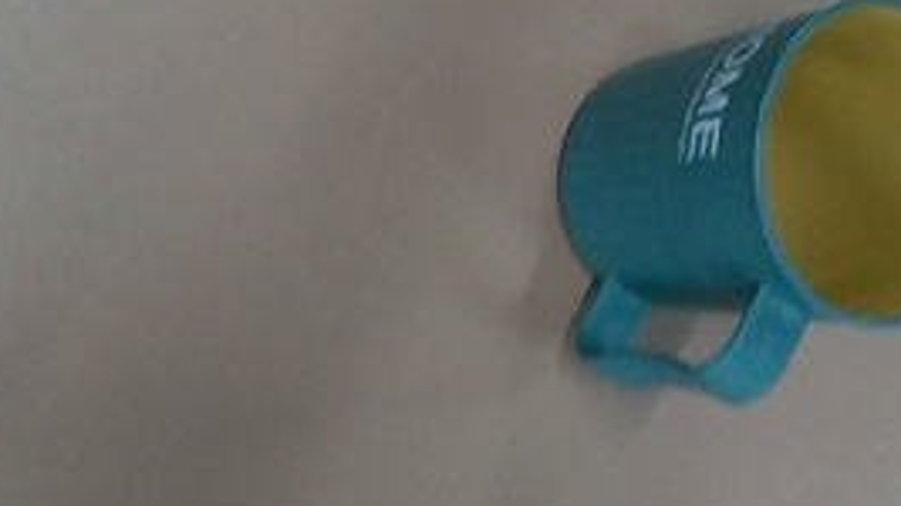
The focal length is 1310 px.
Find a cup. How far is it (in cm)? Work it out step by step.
Pixel: (875, 150)
Edges: (728, 38), (815, 319)
Apparent span = √((815 - 728)² + (319 - 38)²) = 294 px
Actual span ≈ 7.3 cm
Distance from the camera = focal length · actual span / apparent span = 1310 · 7.3 / 294 = 32.5 cm
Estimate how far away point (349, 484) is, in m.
0.357
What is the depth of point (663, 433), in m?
0.403
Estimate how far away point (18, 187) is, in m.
0.315
